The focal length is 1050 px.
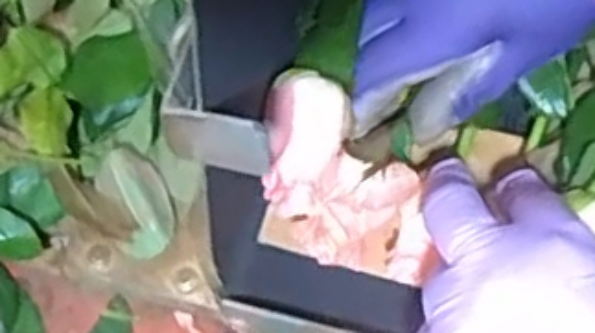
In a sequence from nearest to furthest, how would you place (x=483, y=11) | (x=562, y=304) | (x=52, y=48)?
1. (x=562, y=304)
2. (x=483, y=11)
3. (x=52, y=48)

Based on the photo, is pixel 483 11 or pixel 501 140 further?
pixel 501 140

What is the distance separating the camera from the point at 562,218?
0.355m

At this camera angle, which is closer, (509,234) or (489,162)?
(509,234)

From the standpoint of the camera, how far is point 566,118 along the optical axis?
1.478 feet

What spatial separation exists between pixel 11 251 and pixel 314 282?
5.14 inches

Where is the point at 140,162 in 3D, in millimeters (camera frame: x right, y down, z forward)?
(-65, -2, 435)

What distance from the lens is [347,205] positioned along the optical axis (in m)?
0.405

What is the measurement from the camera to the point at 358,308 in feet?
1.411

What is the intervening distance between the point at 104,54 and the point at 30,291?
0.109 meters

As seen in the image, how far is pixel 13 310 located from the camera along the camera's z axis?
1.473 feet

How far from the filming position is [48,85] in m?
0.442

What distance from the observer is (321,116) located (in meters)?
0.405

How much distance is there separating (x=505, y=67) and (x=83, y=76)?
0.575 ft

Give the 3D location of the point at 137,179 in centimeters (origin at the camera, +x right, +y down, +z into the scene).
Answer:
(-6.7, 0.5, 43.5)

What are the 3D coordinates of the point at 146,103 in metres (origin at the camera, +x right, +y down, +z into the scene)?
(-0.066, -0.027, 0.460)

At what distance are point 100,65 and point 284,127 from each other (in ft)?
0.325

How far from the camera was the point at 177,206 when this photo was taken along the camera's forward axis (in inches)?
17.44

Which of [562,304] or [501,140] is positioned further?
[501,140]

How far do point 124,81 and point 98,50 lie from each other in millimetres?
19

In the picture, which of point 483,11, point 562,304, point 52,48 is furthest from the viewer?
point 52,48

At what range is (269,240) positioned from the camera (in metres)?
0.440

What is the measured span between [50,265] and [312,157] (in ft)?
0.444
